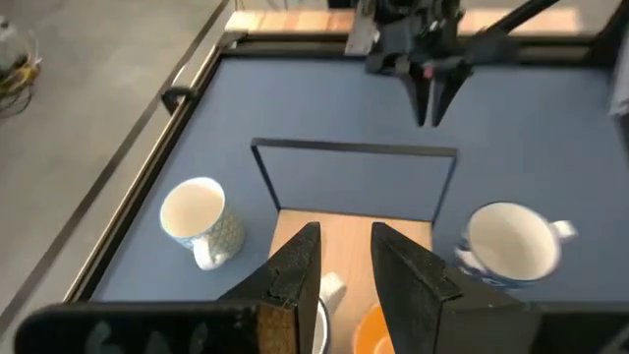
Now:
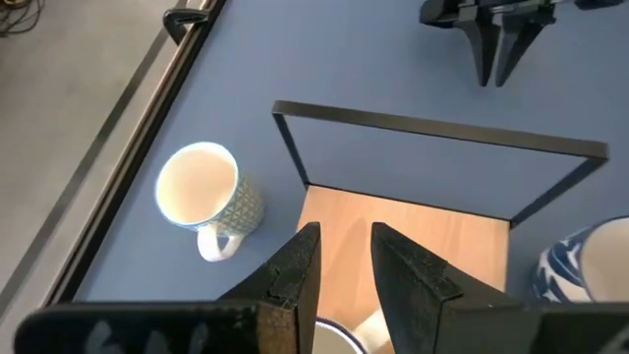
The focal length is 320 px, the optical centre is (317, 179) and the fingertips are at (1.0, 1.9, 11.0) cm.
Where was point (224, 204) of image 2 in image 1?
[214, 220]
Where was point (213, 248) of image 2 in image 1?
[207, 258]
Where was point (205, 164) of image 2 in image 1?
[199, 194]
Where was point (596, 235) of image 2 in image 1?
[472, 219]
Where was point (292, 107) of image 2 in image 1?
[265, 142]
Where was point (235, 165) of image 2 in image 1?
[222, 194]
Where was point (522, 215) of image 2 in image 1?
[433, 214]
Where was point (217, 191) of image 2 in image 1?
[208, 213]
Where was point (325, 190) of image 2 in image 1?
[294, 212]
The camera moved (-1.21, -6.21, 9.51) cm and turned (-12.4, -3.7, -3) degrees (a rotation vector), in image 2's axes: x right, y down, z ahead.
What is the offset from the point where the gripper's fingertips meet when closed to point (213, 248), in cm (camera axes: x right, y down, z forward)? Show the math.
Match in image 1: (207, 258)
Lens distortion: small
With the camera's turn undone = (207, 258) rotated by (12.4, 3.7, 3) degrees = (230, 181)
Parallax in y = 181 − 248 = -67 px
Pixels from centre = 181 − 179 = 2 px
Depth = (focal length × move down − pixels from centre × move ahead) ÷ parallax = (320 × (-6.21) − 2 × 9.51) ÷ (-67) = (-1987.2 − 19.02) ÷ (-67) = -2006.22 ÷ (-67) = 29.9 cm
Right of the camera = (x − centre x) × depth ÷ focal length = (213 − 317) × 29.9 ÷ 320 = -9.7 cm
Down from the camera = (y − centre y) × depth ÷ focal length = (248 − 179) × 29.9 ÷ 320 = 6.4 cm
Offset = (right, down, depth) − fingertips = (-9.7, 6.4, 29.9) − (1.0, 1.9, 11.0) = (-10.7, 4.5, 18.9) cm
Between the fingers? no
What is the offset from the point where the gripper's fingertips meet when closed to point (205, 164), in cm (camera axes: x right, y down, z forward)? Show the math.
Match in image 1: (199, 194)
Lens distortion: small
With the camera's turn undone = (199, 194) rotated by (12.4, 3.7, 3) degrees = (222, 119)
Parallax in y = 119 − 164 = -45 px
Pixels from centre = 119 − 179 = -60 px
Depth = (focal length × move down − pixels from centre × move ahead) ÷ parallax = (320 × (-6.21) − (-60) × 9.51) ÷ (-45) = (-1987.2 − (-570.6)) ÷ (-45) = -1416.6 ÷ (-45) = 31.5 cm
Right of the camera = (x − centre x) × depth ÷ focal length = (205 − 317) × 31.5 ÷ 320 = -11.0 cm
Down from the camera = (y − centre y) × depth ÷ focal length = (164 − 179) × 31.5 ÷ 320 = -1.5 cm
Offset = (right, down, depth) − fingertips = (-11.0, -1.5, 31.5) − (1.0, 1.9, 11.0) = (-12.0, -3.4, 20.5) cm
Between the fingers? no
